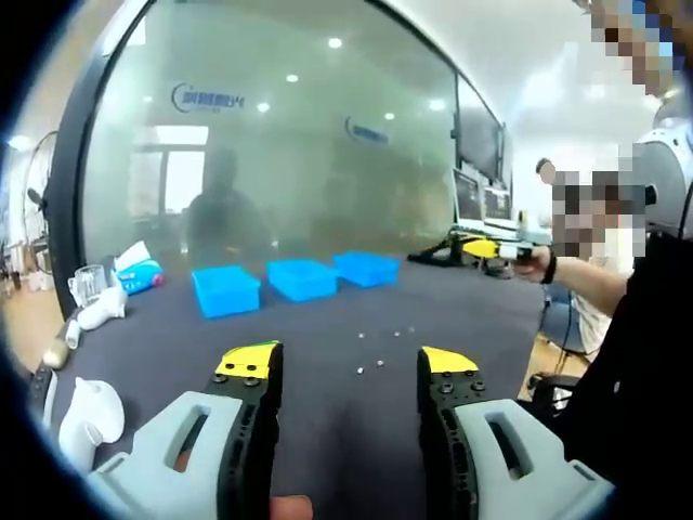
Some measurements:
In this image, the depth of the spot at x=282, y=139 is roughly 0.654m.
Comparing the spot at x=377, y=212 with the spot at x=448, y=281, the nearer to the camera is the spot at x=448, y=281.
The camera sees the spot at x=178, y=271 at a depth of 0.513m.
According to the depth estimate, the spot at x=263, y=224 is 0.672m from the camera.
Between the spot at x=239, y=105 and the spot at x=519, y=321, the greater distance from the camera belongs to the spot at x=239, y=105.
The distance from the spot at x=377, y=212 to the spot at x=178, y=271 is 0.793m.
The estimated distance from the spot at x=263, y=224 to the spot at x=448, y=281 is 0.588m.
